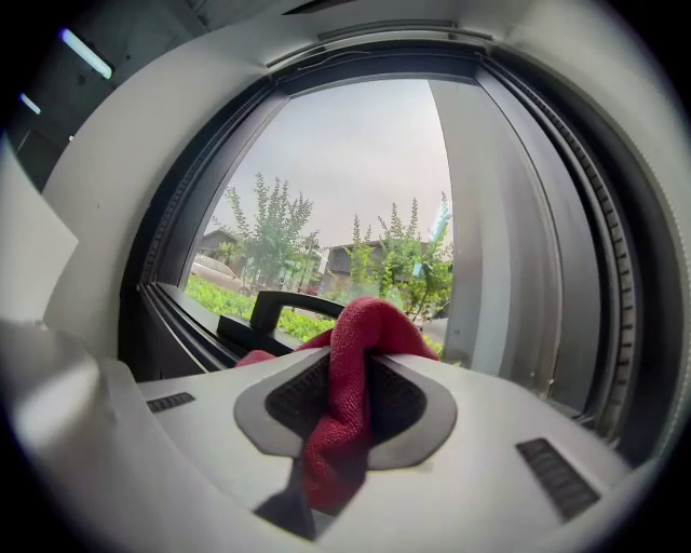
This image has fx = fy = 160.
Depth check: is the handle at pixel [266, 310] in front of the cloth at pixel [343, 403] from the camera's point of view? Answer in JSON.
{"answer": false}
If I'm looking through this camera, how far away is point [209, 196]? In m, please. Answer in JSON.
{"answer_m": 0.305}
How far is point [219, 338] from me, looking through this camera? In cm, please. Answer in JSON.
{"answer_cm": 13.5}
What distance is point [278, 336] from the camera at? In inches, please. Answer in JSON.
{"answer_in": 5.4}
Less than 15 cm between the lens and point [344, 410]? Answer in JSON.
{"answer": true}
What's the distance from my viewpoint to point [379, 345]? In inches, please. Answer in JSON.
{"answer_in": 3.8}
